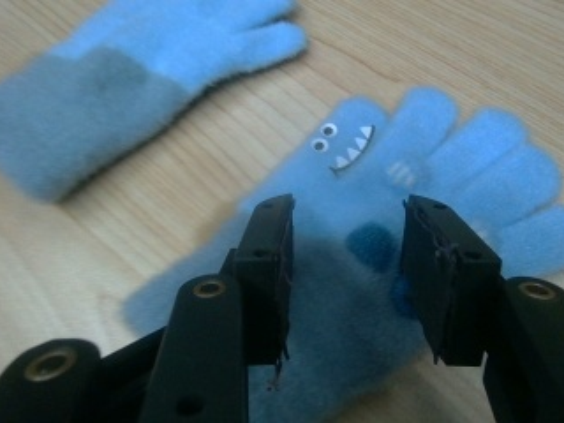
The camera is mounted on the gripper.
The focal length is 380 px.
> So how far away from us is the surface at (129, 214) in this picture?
13.5 centimetres
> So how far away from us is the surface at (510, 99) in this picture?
13.7 centimetres
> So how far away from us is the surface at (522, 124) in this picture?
13.2 centimetres
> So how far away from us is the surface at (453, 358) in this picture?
7.2 centimetres
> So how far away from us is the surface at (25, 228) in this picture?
13.7 centimetres
